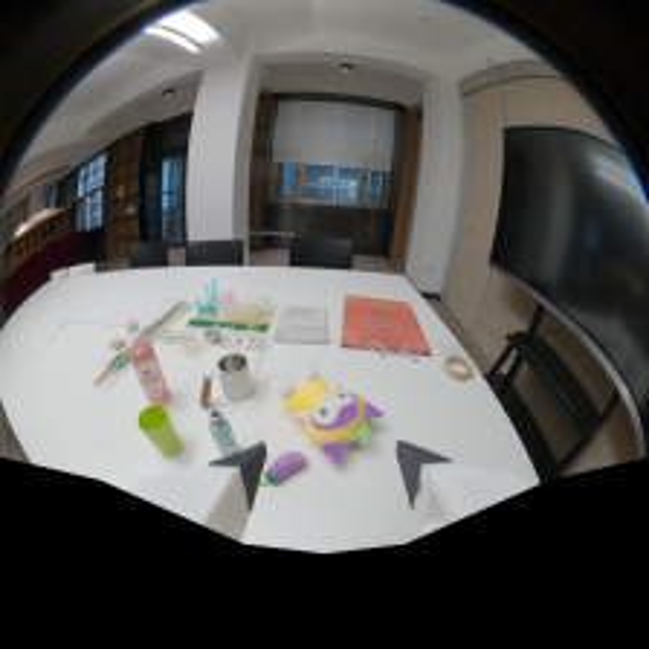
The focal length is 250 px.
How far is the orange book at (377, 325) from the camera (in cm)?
92.3
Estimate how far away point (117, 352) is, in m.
0.63
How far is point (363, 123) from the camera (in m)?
3.70
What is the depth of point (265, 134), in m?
3.67
